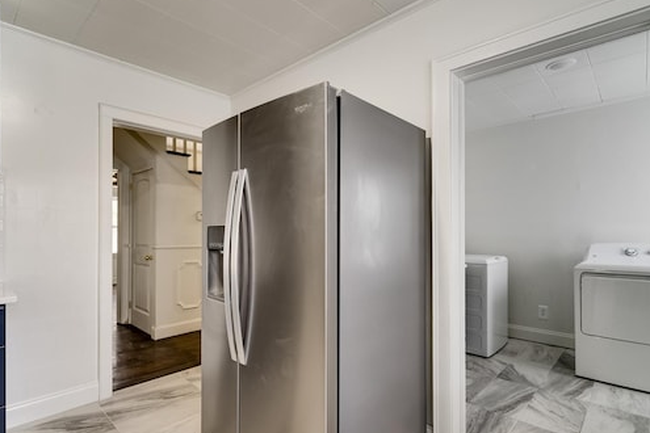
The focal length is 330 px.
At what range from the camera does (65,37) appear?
2200 mm

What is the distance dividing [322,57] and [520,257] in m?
3.03

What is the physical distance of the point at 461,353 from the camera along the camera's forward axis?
1796 mm

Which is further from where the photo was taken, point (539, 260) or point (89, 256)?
point (539, 260)

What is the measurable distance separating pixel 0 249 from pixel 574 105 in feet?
15.9

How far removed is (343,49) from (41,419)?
10.4 ft

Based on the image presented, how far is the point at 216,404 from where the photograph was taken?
64.5 inches

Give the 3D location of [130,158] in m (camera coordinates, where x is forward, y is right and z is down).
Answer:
(4.14, -2.46, -0.72)

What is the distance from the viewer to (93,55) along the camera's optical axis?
2.39 meters

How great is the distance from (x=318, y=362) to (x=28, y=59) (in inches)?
102

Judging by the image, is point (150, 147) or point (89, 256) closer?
point (89, 256)

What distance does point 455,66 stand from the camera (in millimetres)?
1840

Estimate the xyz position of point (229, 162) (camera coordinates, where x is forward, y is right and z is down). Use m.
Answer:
(1.61, -0.47, -0.26)

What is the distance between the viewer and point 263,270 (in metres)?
1.41

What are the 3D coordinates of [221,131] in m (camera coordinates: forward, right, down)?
(1.67, -0.52, -0.42)

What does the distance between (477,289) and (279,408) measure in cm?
248

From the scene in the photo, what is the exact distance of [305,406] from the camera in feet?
4.06

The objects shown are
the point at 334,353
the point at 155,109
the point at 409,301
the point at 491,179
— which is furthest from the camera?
the point at 491,179

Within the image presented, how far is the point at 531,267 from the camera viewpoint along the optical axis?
3.76 meters

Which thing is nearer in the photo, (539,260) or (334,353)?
(334,353)

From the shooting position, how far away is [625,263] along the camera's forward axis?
9.73ft

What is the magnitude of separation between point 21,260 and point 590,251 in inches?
180

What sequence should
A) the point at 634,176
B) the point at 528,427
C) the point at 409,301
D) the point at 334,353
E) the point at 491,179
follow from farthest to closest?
the point at 491,179
the point at 634,176
the point at 528,427
the point at 409,301
the point at 334,353
